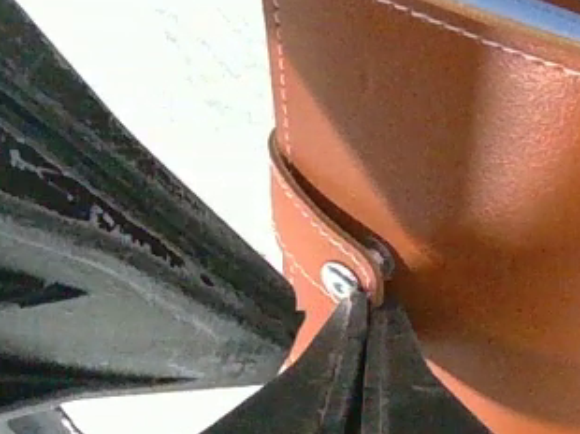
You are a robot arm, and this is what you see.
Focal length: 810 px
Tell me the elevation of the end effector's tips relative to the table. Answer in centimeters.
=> 2.5 centimeters
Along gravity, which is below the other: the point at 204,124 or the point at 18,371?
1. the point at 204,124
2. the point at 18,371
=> 1
